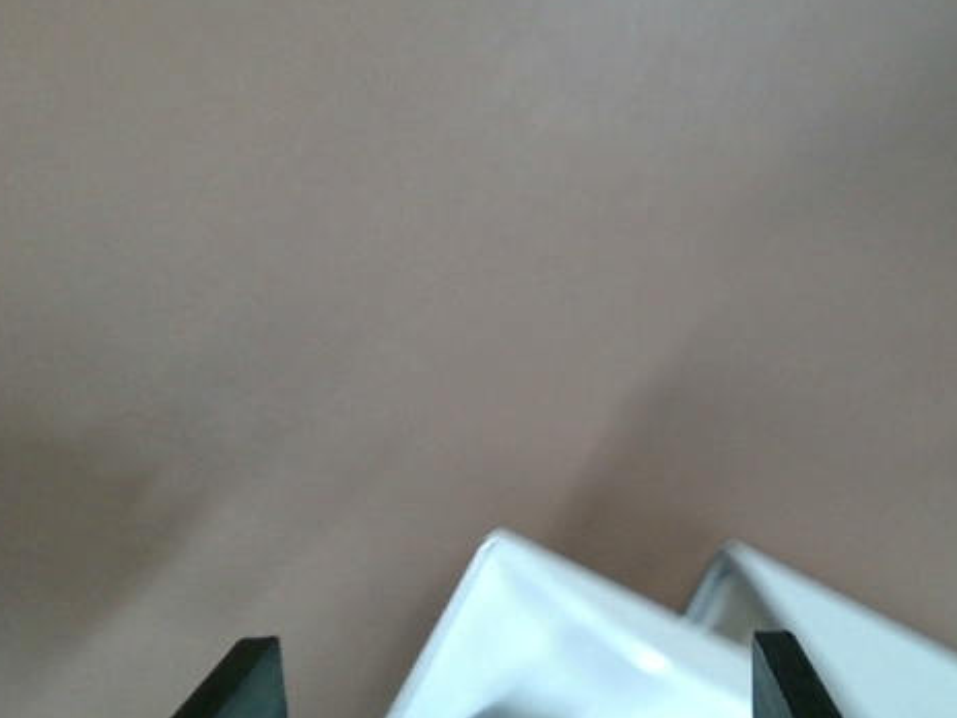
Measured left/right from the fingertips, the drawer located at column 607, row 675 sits 1.1 inches to the right.
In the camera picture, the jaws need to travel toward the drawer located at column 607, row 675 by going down.
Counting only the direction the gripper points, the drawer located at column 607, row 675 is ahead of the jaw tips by 6.0 inches.
